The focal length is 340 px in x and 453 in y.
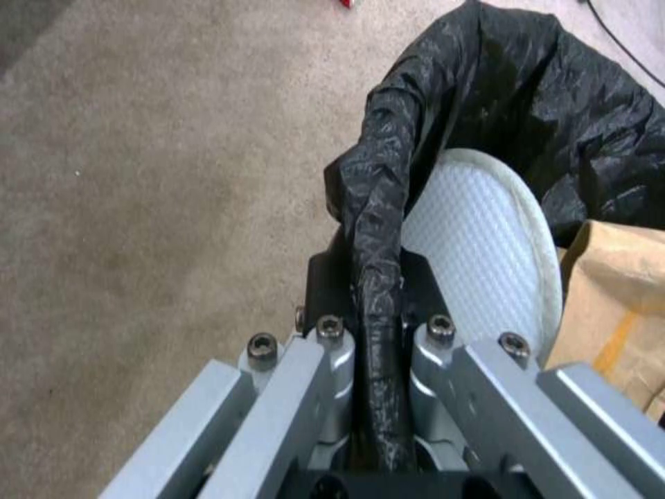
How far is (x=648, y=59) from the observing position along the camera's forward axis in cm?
113.1

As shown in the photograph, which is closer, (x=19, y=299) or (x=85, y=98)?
(x=19, y=299)

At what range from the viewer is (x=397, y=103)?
0.130 metres

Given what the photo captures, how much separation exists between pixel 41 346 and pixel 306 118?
0.445 meters

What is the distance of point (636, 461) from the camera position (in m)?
0.062

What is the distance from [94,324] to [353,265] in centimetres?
42.6

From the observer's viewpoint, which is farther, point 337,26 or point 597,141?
point 337,26

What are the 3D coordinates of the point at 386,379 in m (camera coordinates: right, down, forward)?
(0.015, 0.027, 0.093)

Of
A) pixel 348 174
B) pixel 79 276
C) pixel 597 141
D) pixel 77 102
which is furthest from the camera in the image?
pixel 77 102

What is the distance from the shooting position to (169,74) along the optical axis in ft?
1.791

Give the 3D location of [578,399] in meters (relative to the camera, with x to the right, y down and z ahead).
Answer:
(0.053, 0.024, 0.072)

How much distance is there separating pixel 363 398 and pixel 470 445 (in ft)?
0.093

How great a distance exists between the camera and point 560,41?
172 millimetres

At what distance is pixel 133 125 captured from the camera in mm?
501

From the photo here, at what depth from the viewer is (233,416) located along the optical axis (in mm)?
77

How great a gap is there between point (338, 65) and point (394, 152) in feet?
1.973

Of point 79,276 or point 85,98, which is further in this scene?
point 85,98

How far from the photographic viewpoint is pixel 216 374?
0.079 meters

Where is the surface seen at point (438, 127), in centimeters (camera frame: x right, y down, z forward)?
(4.8, -4.1, 15.2)

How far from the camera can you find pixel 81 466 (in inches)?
14.50

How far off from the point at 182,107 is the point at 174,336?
0.898ft

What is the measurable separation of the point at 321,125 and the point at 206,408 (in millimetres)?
573

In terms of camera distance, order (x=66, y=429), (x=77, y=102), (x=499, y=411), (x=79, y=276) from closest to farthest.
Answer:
(x=499, y=411), (x=66, y=429), (x=79, y=276), (x=77, y=102)
